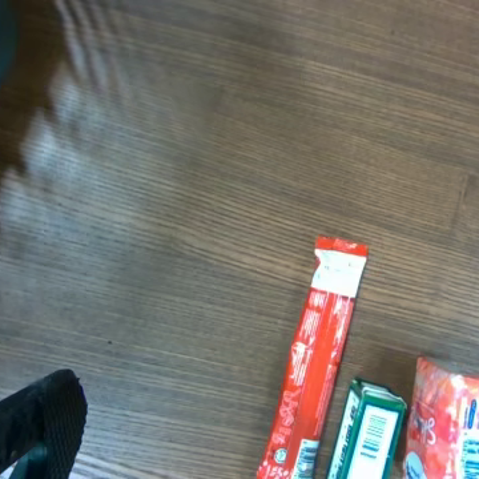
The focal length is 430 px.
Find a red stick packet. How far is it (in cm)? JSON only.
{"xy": [342, 254], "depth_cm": 25.3}
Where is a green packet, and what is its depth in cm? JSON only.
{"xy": [374, 410], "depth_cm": 22.4}
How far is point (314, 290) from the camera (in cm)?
24.8
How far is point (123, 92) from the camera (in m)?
0.25
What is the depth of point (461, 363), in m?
0.27
